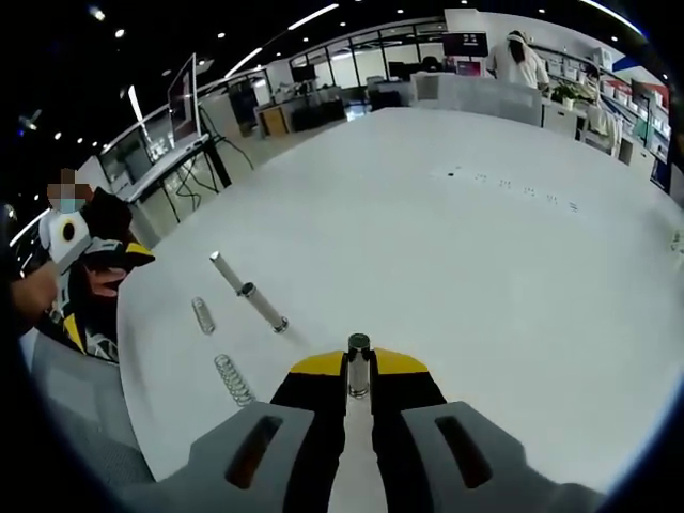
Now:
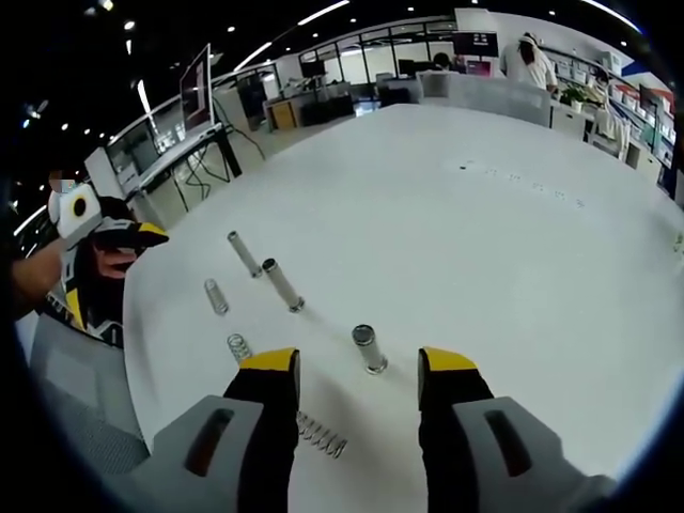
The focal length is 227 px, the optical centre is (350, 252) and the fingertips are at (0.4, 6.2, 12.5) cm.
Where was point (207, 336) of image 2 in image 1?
[196, 355]
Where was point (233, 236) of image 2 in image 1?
[216, 257]
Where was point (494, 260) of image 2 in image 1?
[482, 270]
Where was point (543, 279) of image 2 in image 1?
[533, 288]
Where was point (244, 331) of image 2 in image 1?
[230, 352]
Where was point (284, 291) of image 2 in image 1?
[267, 312]
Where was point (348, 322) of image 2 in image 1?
[332, 342]
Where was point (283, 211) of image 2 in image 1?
[269, 225]
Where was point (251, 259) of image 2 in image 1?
[236, 278]
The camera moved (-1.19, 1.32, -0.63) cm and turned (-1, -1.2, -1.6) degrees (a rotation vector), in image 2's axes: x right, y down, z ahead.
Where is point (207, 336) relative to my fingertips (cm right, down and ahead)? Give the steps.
Same point in image 1: (196, 355)
Lens distortion: too large to triangulate
Depth by eye ~ 19.1 cm
Right of the camera ~ -14.9 cm
Down from the camera ~ 8.7 cm
Offset = (right, down, depth) - fingertips = (-14.9, 8.7, 19.1) - (0.4, 6.2, 12.5) = (-15.3, 2.5, 6.6) cm
Between the fingers? no
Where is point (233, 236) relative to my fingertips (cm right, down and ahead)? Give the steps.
Same point in image 1: (216, 257)
Lens distortion: too large to triangulate
Depth by eye ~ 20.3 cm
Right of the camera ~ -11.6 cm
Down from the camera ~ -1.6 cm
Offset = (right, down, depth) - fingertips = (-11.6, -1.6, 20.3) - (0.4, 6.2, 12.5) = (-12.0, -7.8, 7.8) cm
Between the fingers? no
